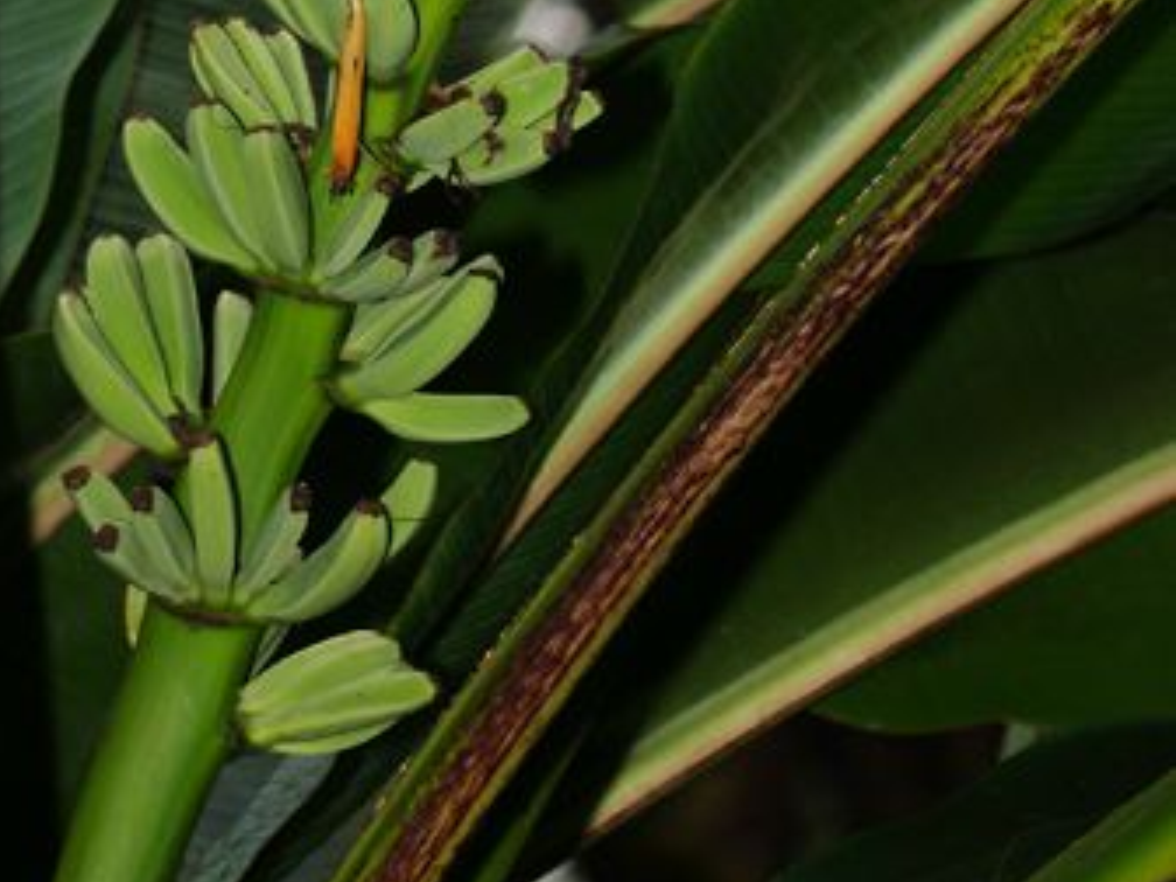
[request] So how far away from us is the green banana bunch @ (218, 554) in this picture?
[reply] 1.30 m.
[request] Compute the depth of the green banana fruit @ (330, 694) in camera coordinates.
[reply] 1.33 m.
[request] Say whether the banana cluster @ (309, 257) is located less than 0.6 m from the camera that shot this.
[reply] No.
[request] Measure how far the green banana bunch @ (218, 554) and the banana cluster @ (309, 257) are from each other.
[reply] 0.09 m.
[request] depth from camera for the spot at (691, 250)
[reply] 1.46 m.
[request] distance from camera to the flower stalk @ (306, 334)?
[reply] 1.31 m.
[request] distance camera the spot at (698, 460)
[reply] 1.31 m.
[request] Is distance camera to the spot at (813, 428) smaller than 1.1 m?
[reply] No.
